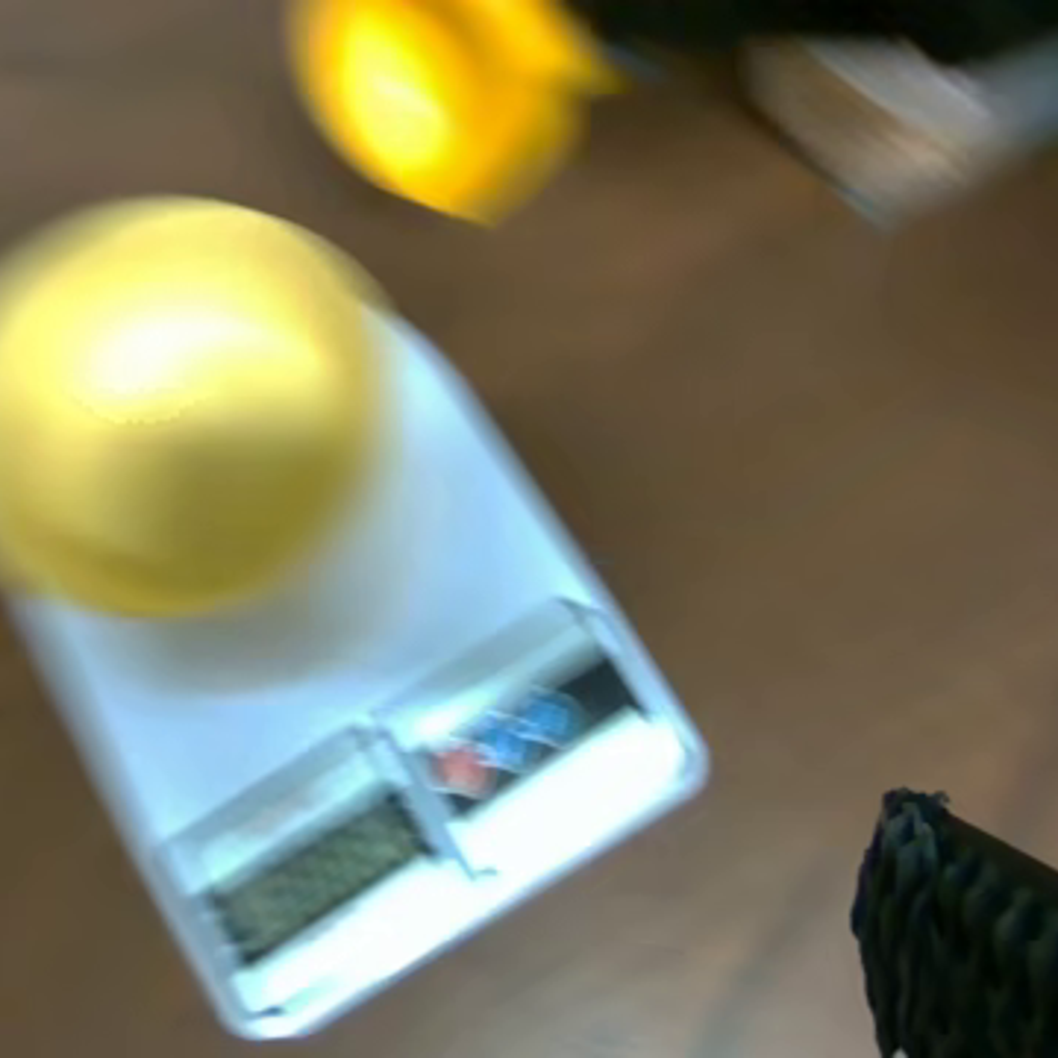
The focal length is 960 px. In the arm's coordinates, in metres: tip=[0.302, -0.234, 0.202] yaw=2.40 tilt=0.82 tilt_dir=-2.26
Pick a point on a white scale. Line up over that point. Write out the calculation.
White scale: at (386, 745)
Going straight down, the gripper lands at: (444, 881)
Offset right in the picture ≈ -0.017 m
Offset up in the picture ≈ 0.038 m
Picture right, in the arm's axes = (cos(yaw), sin(yaw)) = (cos(2.40), sin(2.40)) = (-0.737, 0.675)
Picture up, in the arm's axes = (-sin(yaw), cos(yaw)) = (-0.675, -0.737)
Move = offset right × picture right + offset up × picture up = -0.017 × (-0.737, 0.675) + 0.038 × (-0.675, -0.737) = (-0.013, -0.039) m
Goal = tip + move = (0.302, -0.234) + (-0.013, -0.039) = (0.289, -0.273) m
Distance to move = √((-0.013)² + (-0.039)²) = 0.041 m
Lined up before moving (within 0.02 m)? 0.041 ≥ 0.02, so no
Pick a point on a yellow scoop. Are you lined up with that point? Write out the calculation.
Yellow scoop: at (445, 83)
Going straight down, the gripper lands at: (444, 881)
Offset right in the picture ≈ 0.003 m
Offset up in the picture ≈ 0.190 m
Picture right, in the arm's axes = (cos(yaw), sin(yaw)) = (cos(2.40), sin(2.40)) = (-0.737, 0.675)
Picture up, in the arm's axes = (-sin(yaw), cos(yaw)) = (-0.675, -0.737)
Move = offset right × picture right + offset up × picture up = 0.003 × (-0.737, 0.675) + 0.190 × (-0.675, -0.737) = (-0.130, -0.138) m
Goal = tip + move = (0.302, -0.234) + (-0.130, -0.138) = (0.172, -0.372) m
Distance to move = √((-0.130)² + (-0.138)²) = 0.190 m
Lined up (within 0.02 m)? 0.190 ≥ 0.02, so no
